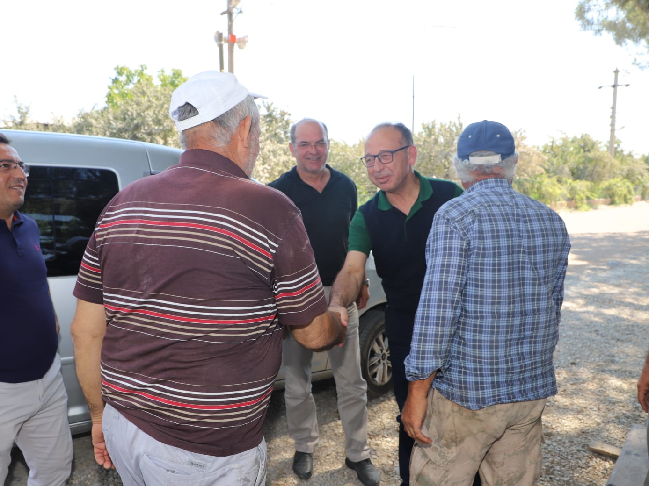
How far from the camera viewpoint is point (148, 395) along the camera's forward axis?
1469 mm

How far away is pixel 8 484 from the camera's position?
3.12 m

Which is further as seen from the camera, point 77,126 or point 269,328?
point 77,126

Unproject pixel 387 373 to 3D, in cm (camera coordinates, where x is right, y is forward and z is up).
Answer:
(55, 436, -115)

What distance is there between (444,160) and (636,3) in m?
18.3

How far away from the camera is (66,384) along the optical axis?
9.81 ft

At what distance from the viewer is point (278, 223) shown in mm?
1409

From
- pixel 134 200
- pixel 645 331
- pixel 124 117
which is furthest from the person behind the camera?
pixel 124 117

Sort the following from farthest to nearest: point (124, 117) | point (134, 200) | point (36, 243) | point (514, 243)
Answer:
point (124, 117) > point (36, 243) > point (514, 243) > point (134, 200)

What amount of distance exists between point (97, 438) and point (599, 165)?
40990 millimetres

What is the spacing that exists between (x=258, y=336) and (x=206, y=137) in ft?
2.03

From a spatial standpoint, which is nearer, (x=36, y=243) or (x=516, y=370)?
(x=516, y=370)

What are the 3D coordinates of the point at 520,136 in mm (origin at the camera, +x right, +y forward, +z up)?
(11861, 30090, 6442)

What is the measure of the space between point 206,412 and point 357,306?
2.12 meters

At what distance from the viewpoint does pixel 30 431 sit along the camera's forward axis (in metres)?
2.43

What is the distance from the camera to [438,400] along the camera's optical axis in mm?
1985

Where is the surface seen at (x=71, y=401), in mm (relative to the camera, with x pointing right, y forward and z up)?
(-1533, 3012, -961)

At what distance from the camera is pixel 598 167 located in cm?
3655

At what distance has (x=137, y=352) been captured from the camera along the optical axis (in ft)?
4.78

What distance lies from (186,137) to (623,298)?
851 cm

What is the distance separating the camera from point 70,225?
9.90 ft

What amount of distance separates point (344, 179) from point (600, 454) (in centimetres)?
267

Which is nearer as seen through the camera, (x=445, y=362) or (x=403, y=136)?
(x=445, y=362)
